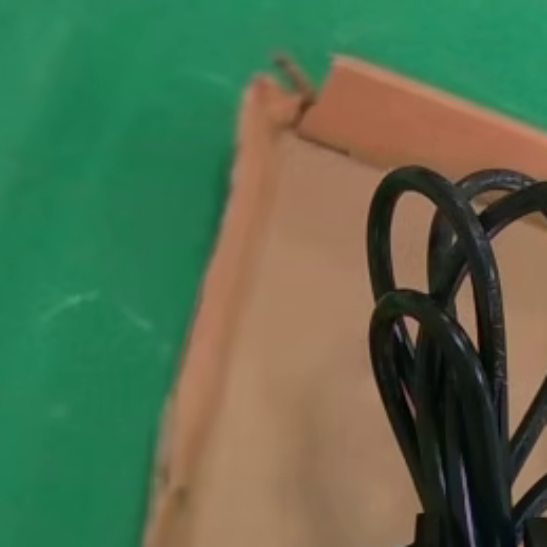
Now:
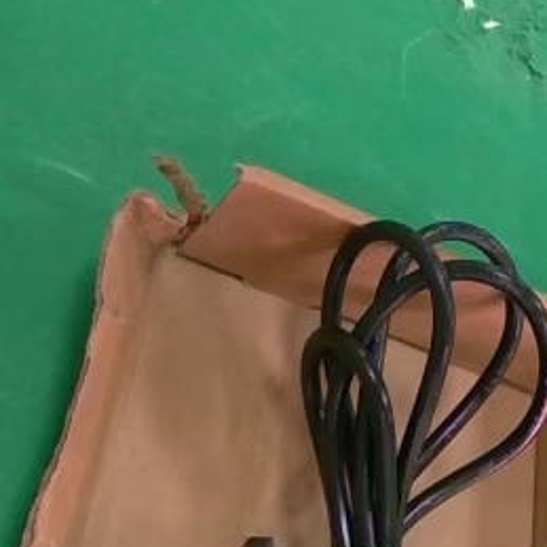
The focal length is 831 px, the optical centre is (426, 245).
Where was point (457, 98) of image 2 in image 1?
[526, 10]
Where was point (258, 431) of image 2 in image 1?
[366, 266]
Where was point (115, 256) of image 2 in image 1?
[246, 121]
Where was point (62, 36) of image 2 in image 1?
out of view
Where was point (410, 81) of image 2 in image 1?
out of view
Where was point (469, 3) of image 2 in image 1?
out of view
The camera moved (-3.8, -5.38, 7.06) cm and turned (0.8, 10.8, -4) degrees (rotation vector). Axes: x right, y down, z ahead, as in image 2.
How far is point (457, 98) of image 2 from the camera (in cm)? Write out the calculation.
In image 1: (526, 10)
Lens distortion: small
Corrected for the turn = (526, 10) rotated by (-0.8, -10.8, 4) degrees = (384, 26)
Shift in x = 384 - 457 = -73 px
Pixels from centre = 384 - 426 = -42 px
Depth = (focal length · move right - pixels from centre · move ahead) / shift = (831 · (-3.8) - (-42) · 7.06) / (-73) = (-3157.8 - (-296.52)) / (-73) = -2861.28 / (-73) = 39.2 cm
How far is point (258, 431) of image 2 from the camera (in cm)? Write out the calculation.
In image 1: (366, 266)
Lens distortion: small
Corrected for the turn = (366, 266) rotated by (-0.8, -10.8, 4) degrees = (203, 269)
Shift in y = 269 - 431 = -162 px
Pixels from centre = 269 - 245 = 24 px
Depth = (focal length · move down - pixels from centre · move ahead) / shift = (831 · (-5.38) - 24 · 7.06) / (-162) = (-4470.78 - 169.44) / (-162) = -4640.22 / (-162) = 28.6 cm
